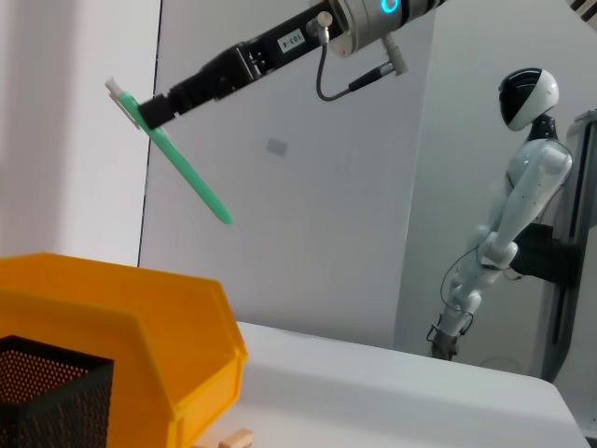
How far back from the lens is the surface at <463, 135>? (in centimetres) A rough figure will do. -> Depth: 200 cm.
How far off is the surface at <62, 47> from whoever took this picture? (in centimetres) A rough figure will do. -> That's 64 cm.
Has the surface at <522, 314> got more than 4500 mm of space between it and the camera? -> no
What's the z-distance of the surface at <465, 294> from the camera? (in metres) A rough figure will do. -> The surface at <465, 294> sits about 1.84 m away.
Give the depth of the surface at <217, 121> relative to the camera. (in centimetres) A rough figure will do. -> About 83 cm.
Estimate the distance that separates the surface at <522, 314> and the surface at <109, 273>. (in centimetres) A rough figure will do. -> Just about 181 cm.
